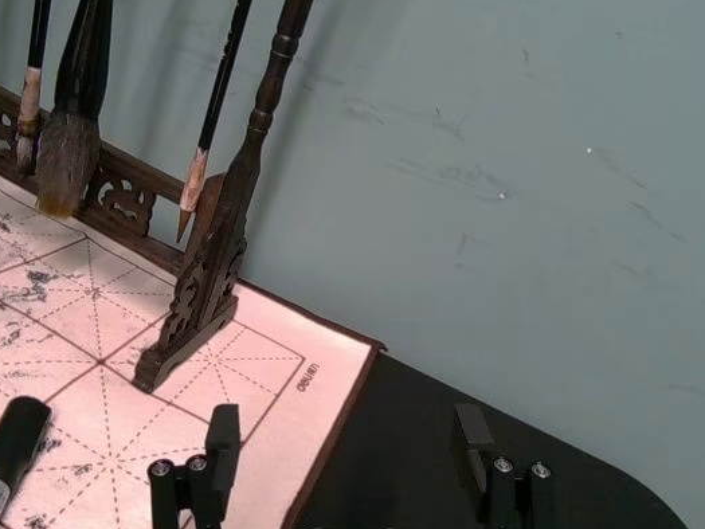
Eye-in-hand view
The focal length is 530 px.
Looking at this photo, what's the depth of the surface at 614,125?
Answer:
roughly 13.7 inches
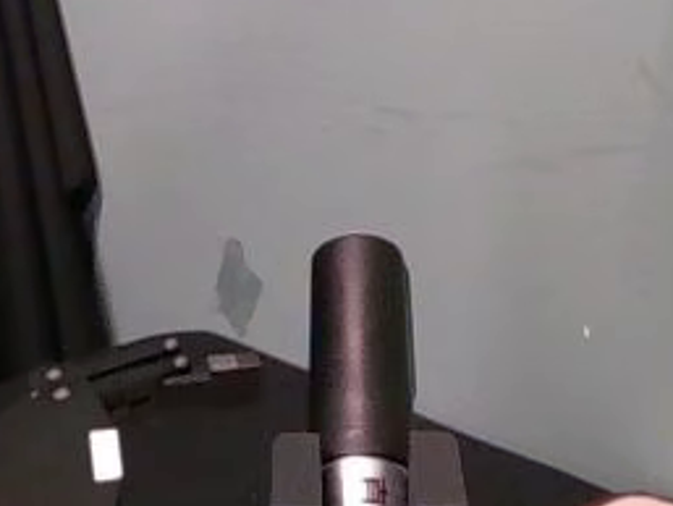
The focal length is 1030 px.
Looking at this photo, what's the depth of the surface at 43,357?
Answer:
roughly 35.1 inches
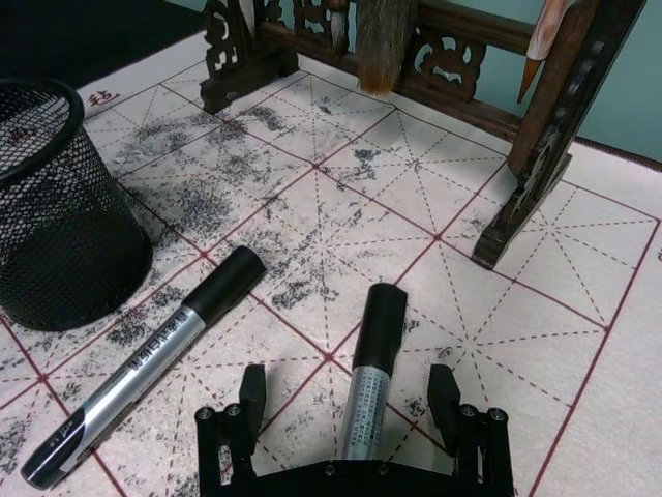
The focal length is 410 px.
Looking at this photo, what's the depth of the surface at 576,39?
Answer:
roughly 7.0 inches
